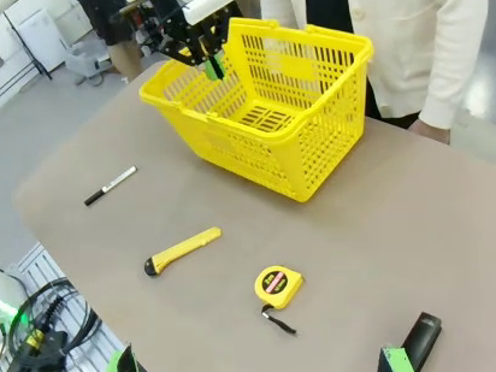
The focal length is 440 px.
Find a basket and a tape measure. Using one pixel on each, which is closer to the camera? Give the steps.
Basket: at (283, 98), depth ≈ 86.3 cm
Tape measure: at (278, 283), depth ≈ 62.4 cm
Compare the depths: 62.4 < 86.3
Closer: tape measure
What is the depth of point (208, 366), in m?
0.60
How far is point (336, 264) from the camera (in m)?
0.64
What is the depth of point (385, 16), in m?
0.72
